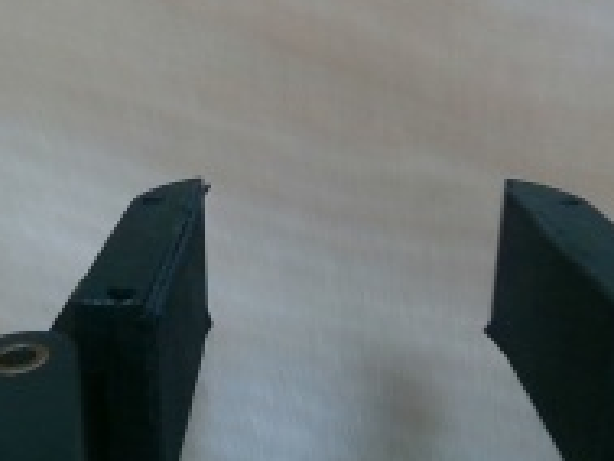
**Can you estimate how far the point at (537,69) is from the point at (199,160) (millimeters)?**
Roughly 88 mm in a straight line.

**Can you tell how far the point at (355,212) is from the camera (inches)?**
The camera is 5.8 in from the point at (355,212).

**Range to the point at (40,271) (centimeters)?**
13.1 cm.

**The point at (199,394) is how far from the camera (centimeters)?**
Around 12.6 cm.

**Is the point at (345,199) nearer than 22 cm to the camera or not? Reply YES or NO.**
YES

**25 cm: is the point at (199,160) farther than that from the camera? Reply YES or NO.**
NO

